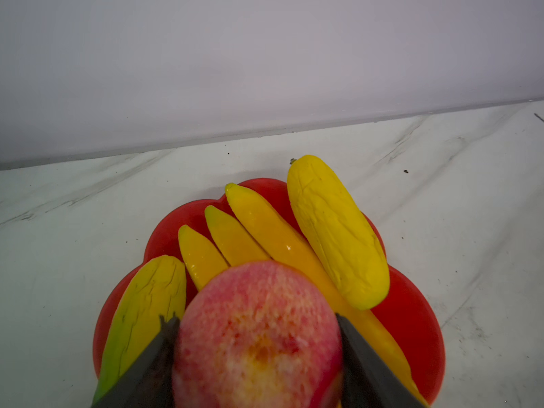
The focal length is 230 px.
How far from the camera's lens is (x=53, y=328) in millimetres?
223

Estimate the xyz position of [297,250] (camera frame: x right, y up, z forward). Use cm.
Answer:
(2.2, -3.8, 20.3)

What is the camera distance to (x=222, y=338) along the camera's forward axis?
6.6 centimetres

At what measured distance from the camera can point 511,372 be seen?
0.651 ft

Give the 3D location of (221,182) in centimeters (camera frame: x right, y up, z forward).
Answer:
(-6.9, 2.7, 30.4)

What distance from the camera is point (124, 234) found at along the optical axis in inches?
10.69

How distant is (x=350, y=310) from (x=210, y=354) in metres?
0.145

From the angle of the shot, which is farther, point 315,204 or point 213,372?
point 315,204

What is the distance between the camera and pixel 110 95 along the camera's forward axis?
0.991 ft

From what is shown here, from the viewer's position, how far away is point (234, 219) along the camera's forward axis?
0.688 ft

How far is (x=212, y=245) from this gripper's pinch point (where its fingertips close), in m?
0.119

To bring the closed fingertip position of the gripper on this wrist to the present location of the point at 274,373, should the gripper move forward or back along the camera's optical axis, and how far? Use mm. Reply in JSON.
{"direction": "back", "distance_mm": 31}

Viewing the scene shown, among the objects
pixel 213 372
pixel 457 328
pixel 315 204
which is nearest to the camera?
pixel 213 372

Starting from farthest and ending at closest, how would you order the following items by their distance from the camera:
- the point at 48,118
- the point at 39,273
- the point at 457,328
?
the point at 48,118 > the point at 39,273 > the point at 457,328

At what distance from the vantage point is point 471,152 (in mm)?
313

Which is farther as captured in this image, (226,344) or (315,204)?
(315,204)

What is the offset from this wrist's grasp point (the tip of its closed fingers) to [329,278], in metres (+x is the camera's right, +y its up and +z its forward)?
(0.054, -0.009, 0.101)

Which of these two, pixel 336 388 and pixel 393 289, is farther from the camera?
pixel 393 289

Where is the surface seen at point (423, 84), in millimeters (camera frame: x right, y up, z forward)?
(220, 163, 345)

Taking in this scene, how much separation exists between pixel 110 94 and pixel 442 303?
0.449m

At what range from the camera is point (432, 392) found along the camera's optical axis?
15.4 centimetres

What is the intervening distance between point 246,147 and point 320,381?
0.985 feet

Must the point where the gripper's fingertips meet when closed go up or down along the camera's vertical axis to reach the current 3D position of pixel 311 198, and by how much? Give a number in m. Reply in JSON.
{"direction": "up", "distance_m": 0.054}

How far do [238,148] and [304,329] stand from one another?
0.292 metres

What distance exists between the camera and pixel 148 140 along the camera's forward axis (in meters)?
0.364

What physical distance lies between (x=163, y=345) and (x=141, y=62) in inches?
12.38

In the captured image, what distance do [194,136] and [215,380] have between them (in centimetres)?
35.6
